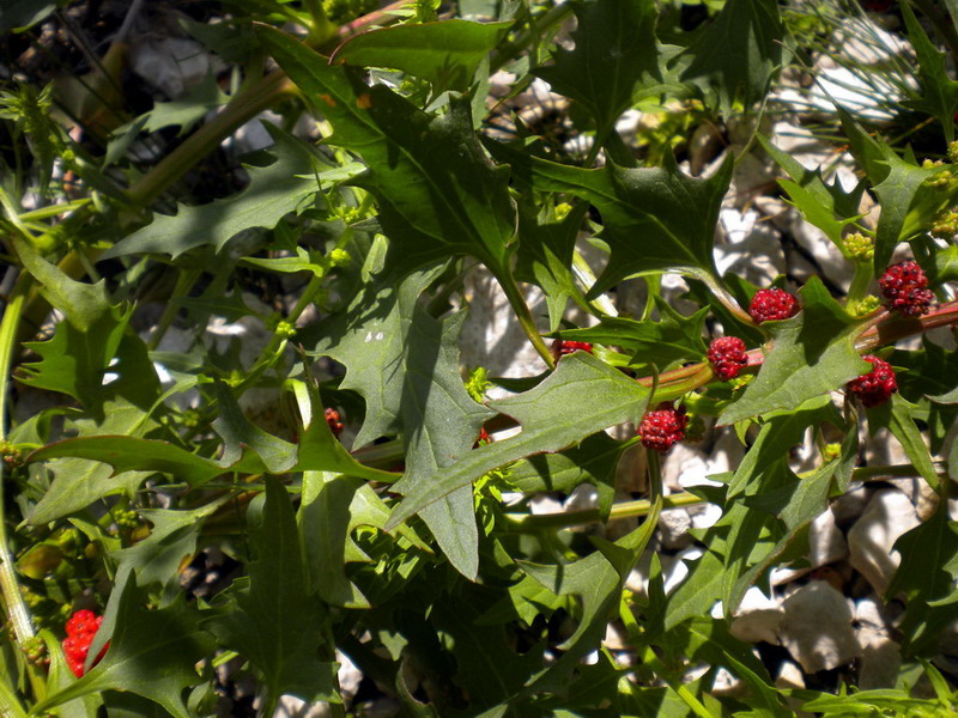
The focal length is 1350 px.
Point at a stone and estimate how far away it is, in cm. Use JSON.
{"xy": [880, 536], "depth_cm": 36.3}
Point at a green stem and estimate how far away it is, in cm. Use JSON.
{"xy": [666, 503], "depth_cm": 33.0}
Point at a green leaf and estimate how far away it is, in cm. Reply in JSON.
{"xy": [440, 432], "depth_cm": 28.2}
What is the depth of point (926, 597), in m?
0.31
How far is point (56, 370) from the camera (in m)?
0.32
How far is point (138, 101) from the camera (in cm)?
43.5
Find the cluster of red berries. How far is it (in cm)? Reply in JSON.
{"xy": [82, 639], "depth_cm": 31.6}
